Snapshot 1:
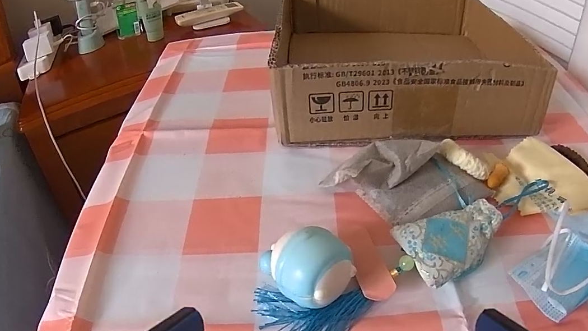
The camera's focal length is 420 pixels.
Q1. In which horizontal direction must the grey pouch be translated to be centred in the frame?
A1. left

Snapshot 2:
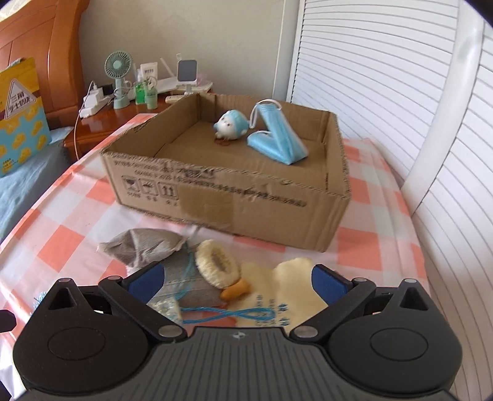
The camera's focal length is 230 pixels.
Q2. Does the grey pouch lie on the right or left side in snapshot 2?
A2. left

